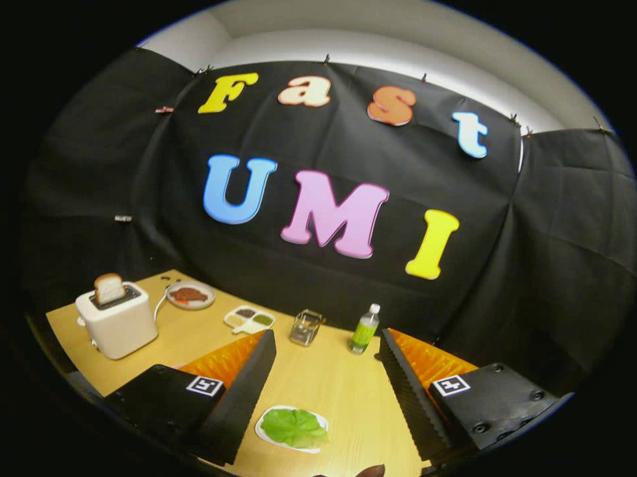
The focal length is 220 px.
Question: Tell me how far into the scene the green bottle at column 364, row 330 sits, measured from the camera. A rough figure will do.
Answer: In camera coordinates, the green bottle at column 364, row 330 has a depth of 24 inches.

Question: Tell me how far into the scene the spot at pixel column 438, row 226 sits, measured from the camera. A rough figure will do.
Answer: In camera coordinates, the spot at pixel column 438, row 226 has a depth of 30 inches.

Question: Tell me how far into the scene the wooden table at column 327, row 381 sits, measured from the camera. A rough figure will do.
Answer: In camera coordinates, the wooden table at column 327, row 381 has a depth of 18 inches.

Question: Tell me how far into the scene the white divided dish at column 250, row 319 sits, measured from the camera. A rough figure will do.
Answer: In camera coordinates, the white divided dish at column 250, row 319 has a depth of 27 inches.

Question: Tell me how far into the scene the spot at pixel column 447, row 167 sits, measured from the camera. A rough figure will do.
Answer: In camera coordinates, the spot at pixel column 447, row 167 has a depth of 28 inches.

